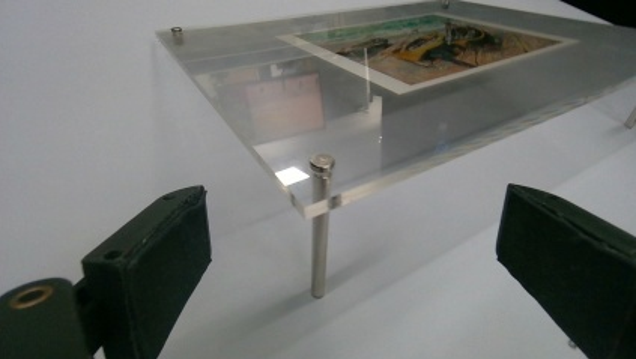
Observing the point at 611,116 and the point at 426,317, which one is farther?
the point at 611,116

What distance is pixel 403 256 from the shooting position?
0.16 meters

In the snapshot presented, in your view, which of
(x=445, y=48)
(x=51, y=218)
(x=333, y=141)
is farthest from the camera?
(x=445, y=48)

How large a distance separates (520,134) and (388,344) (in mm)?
193

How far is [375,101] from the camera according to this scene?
5.99 inches

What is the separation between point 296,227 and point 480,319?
0.308 feet

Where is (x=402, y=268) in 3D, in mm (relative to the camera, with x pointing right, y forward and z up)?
(41, 157, -43)

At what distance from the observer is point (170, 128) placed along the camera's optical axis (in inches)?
7.80

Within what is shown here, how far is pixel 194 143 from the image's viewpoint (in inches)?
7.59

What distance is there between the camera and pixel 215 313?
5.23 inches

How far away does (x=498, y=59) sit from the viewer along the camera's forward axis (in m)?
0.20

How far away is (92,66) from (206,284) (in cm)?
18.8

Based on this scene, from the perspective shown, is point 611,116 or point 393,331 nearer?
point 393,331

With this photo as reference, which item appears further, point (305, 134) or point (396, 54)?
point (396, 54)

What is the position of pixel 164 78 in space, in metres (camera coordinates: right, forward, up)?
(-0.108, 0.229, 0.071)

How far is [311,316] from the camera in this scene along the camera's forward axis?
0.450 ft

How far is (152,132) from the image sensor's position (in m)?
0.19

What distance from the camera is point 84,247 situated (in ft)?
0.47

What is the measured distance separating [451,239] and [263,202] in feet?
0.33

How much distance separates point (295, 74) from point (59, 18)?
0.729ft

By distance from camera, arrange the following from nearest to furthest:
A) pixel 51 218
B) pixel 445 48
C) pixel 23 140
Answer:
pixel 51 218 → pixel 23 140 → pixel 445 48

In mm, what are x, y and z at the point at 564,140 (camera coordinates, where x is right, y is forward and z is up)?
(186, 245, 30)

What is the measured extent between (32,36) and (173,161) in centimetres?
17.2
